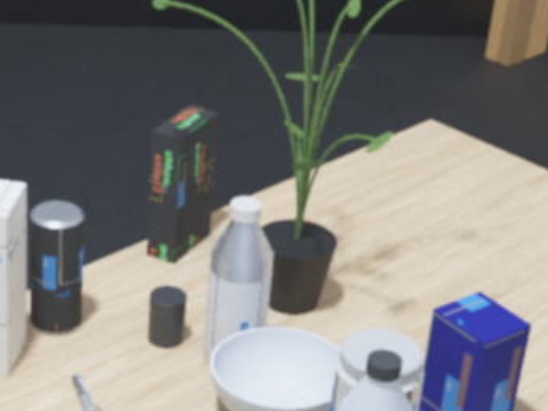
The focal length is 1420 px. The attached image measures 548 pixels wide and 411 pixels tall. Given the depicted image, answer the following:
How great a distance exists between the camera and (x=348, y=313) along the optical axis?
157.4 cm

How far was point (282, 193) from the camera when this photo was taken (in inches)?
71.39

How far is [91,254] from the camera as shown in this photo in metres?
2.94

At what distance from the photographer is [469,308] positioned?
4.484 feet

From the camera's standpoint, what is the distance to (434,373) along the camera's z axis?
54.40 inches

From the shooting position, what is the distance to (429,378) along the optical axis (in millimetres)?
1389

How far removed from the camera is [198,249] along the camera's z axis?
1669 millimetres
